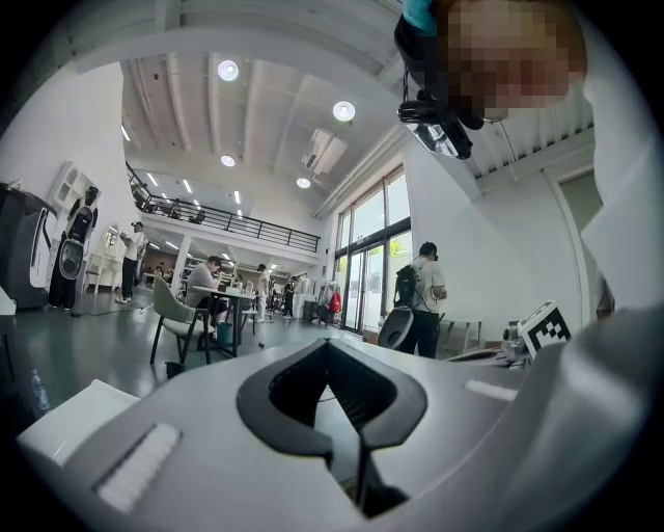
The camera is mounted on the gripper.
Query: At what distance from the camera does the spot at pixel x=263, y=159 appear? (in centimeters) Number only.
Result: 538.4
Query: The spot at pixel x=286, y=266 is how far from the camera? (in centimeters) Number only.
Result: 698.7
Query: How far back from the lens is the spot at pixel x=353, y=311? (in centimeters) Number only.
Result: 427.6
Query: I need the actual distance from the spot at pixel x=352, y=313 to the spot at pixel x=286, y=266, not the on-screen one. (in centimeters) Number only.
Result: 394.2
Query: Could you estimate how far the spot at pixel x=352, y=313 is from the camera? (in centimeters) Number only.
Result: 431.0
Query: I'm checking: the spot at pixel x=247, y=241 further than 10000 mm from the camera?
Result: Nope.
